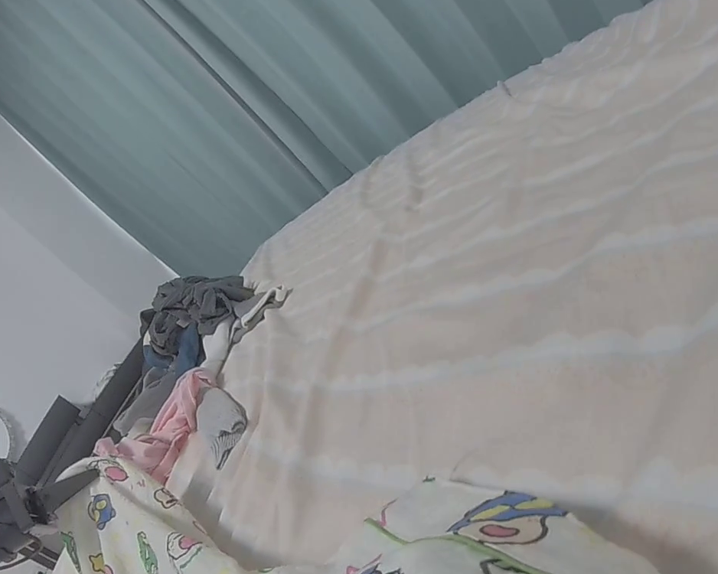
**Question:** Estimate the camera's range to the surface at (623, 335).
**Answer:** 16.9 cm

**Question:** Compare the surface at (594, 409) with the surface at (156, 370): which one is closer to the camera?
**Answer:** the surface at (594, 409)

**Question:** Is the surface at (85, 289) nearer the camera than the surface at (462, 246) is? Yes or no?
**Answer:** no

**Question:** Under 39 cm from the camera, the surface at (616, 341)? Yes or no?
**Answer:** yes

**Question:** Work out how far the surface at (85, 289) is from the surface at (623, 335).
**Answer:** 292.8 cm

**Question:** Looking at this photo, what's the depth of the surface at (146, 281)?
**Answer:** 259.2 cm

